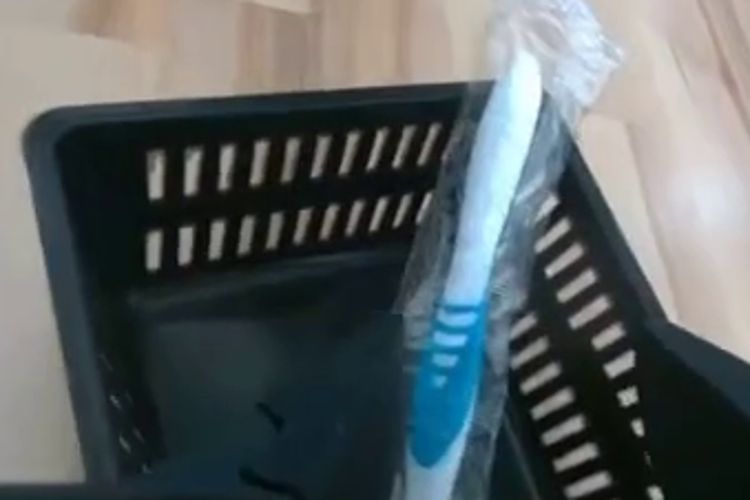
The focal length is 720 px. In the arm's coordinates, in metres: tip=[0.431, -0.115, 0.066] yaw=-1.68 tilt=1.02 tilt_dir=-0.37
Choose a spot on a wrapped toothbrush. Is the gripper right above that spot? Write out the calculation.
Wrapped toothbrush: at (428, 417)
Spot straight below the gripper: (443, 419)
Error right in the picture ≈ -0.002 m
Error up in the picture ≈ 0.001 m
Picture right, in the arm's axes = (cos(yaw), sin(yaw)) = (cos(-1.68), sin(-1.68)) = (-0.109, -0.994)
Picture up, in the arm's axes = (-sin(yaw), cos(yaw)) = (0.994, -0.109)
Move = error right · picture right + error up · picture up = -0.002 · (-0.109, -0.994) + 0.001 · (0.994, -0.109) = (0.001, 0.002) m
Goal = tip + move = (0.431, -0.115) + (0.001, 0.002) = (0.432, -0.113) m
Length of the move = √(0.001² + 0.002²) = 0.002 m
Lined up (within 0.02 m)? 0.002 < 0.02, so yes
